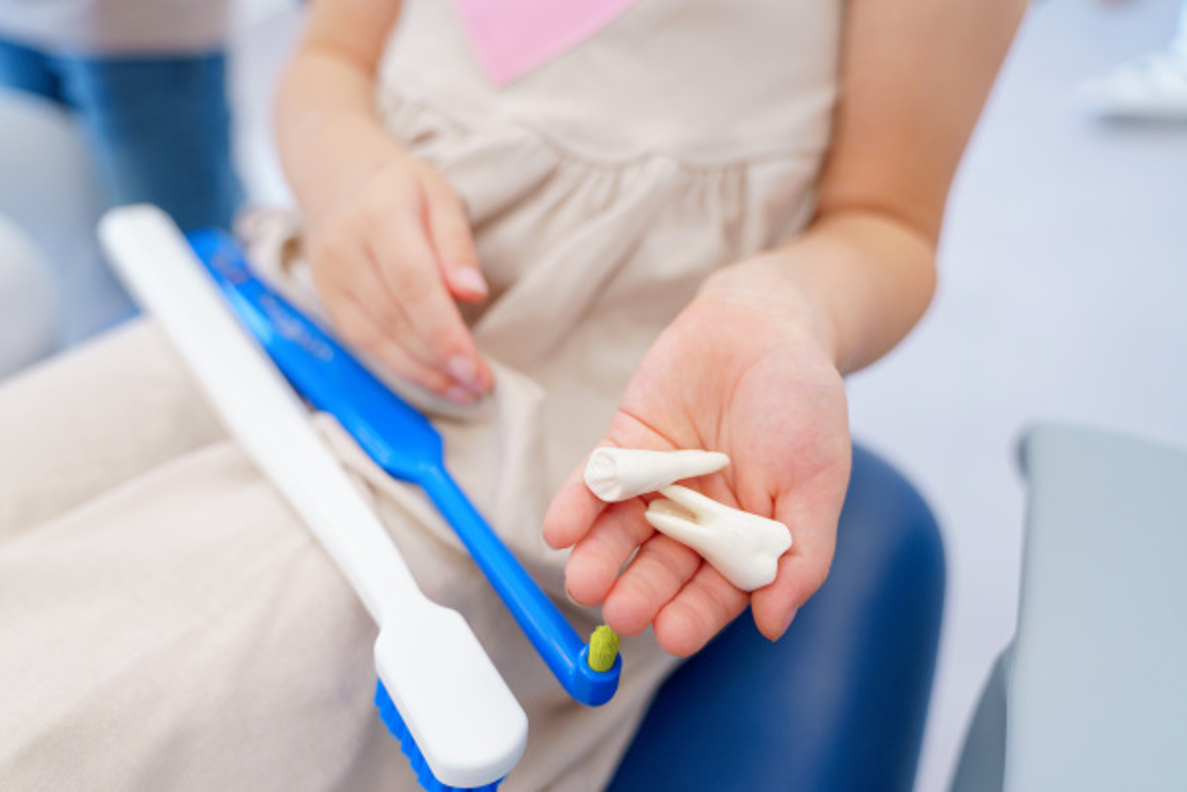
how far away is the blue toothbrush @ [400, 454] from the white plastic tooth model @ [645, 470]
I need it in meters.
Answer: 0.111 m
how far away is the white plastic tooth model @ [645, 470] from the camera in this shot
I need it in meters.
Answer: 0.315 m
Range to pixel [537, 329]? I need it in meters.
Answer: 0.434 m
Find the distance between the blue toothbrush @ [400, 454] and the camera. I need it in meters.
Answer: 0.392 m
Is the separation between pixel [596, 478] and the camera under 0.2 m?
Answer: Nope
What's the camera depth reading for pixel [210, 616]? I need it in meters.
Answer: 0.341 m
